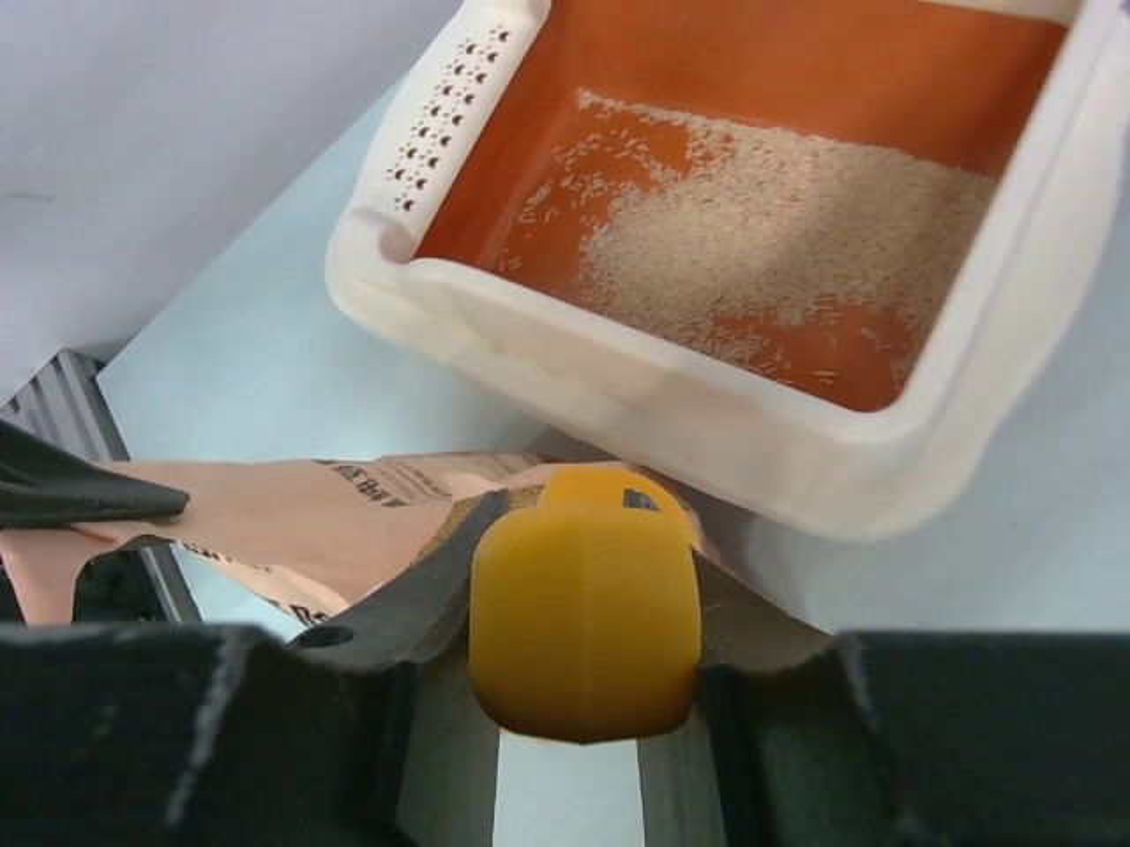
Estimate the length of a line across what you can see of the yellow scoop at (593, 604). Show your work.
Physical span ≈ 2.5 cm
Opposite edges: (470, 604), (698, 604)
Apparent span = 698 − 470 = 228 px
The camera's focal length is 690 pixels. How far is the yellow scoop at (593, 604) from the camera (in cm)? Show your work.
Depth = focal length × physical span ÷ apparent span = 690 × 2.5 ÷ 228 = 7.6 cm
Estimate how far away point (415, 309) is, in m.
0.388
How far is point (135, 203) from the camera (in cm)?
59.9
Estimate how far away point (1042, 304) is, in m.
0.288
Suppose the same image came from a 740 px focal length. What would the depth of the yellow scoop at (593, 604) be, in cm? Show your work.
Depth = focal length × physical span ÷ apparent span = 740 × 2.5 ÷ 228 = 8.1 cm
